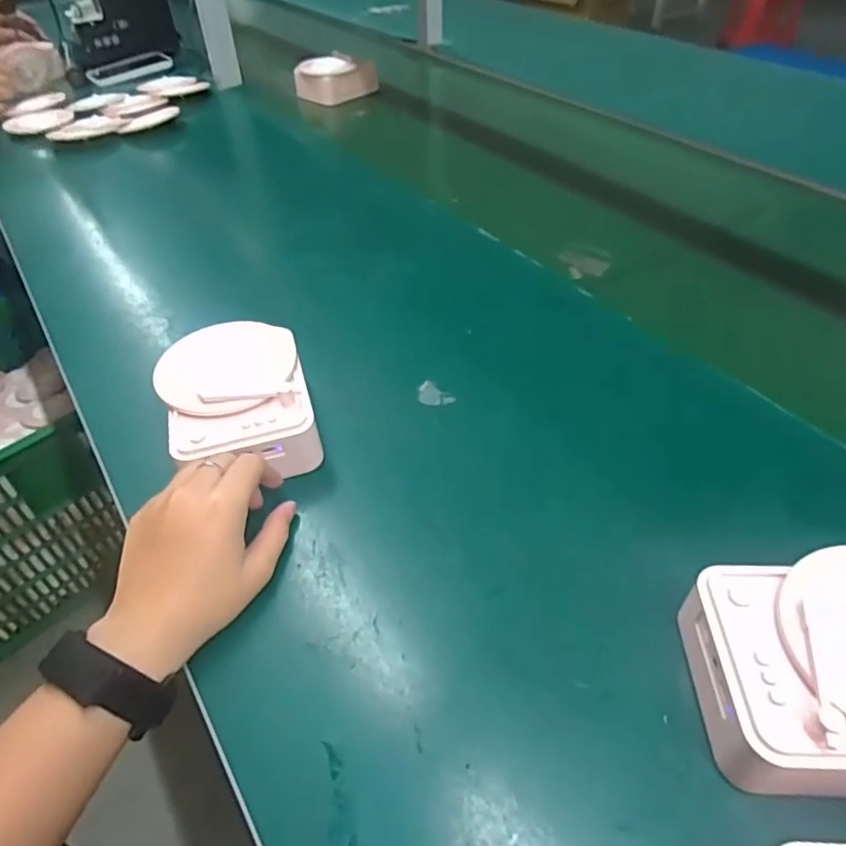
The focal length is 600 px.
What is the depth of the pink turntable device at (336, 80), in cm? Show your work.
Edge pixels: (295, 87), (376, 71)
Physical size ≈ 14.4 cm
Size in pixels = √((376 − 295)² + (87 − 71)²) = 83 px
Depth = focal length × physical size / size in pixels = 600 × 14.4 / 83 = 104.1 cm
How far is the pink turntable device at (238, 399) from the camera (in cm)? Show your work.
Edge pixels: (155, 393), (309, 393)
Physical size ≈ 11.2 cm
Size in pixels = 309 − 155 = 154 px
Depth = focal length × physical size / size in pixels = 600 × 11.2 / 154 = 43.6 cm
